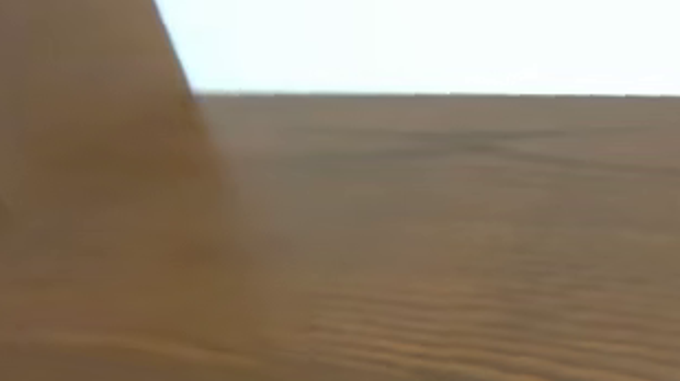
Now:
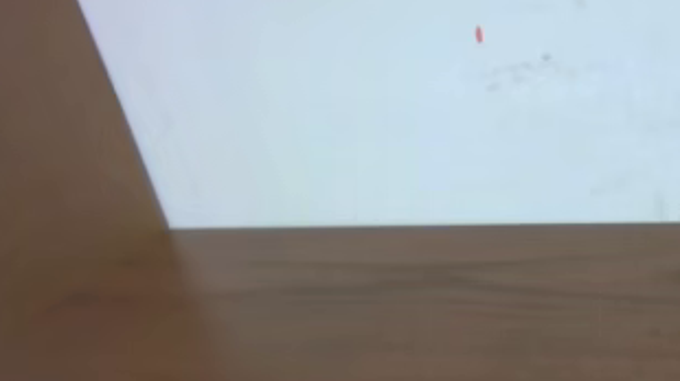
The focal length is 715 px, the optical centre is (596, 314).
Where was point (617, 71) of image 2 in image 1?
out of view
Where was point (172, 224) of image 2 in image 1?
[195, 89]
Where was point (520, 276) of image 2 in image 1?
[556, 147]
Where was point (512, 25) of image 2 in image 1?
out of view
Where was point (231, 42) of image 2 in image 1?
out of view
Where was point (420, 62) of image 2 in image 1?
out of view
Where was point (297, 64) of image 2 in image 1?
out of view
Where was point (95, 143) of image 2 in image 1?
out of view
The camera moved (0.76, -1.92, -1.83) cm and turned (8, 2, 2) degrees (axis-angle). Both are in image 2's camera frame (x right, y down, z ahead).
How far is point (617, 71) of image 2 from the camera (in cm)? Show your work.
Match in image 1: out of view, so can't triangulate
Depth by eye: about 58.2 cm
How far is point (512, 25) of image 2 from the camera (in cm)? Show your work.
Match in image 1: out of view, so can't triangulate
Depth by eye: about 57.6 cm
